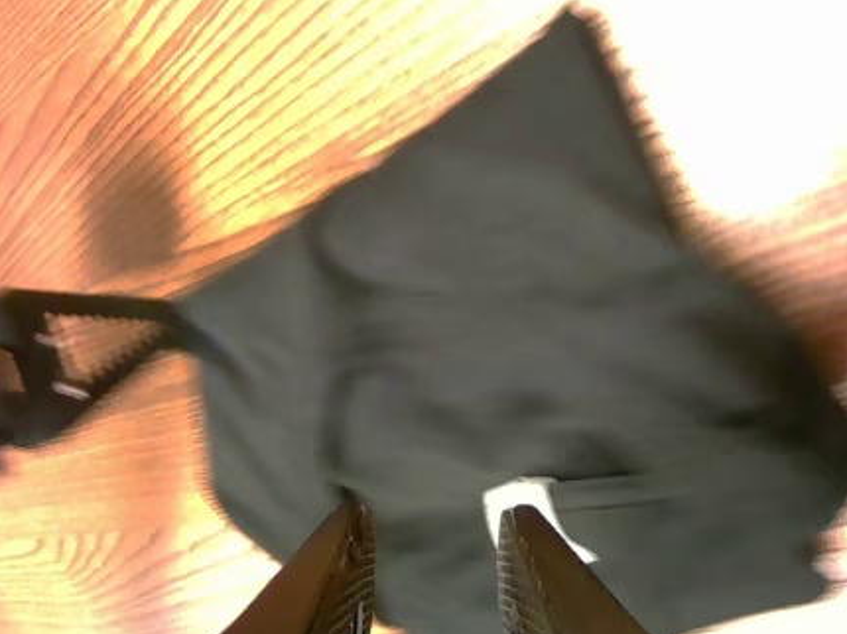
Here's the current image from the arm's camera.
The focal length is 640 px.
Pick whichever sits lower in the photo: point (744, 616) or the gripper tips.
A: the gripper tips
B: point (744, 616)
B

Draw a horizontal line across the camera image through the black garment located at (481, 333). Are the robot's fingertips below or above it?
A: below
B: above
A

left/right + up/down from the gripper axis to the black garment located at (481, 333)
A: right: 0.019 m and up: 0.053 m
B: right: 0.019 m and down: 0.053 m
B

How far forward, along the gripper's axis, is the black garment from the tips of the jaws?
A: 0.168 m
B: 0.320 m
A

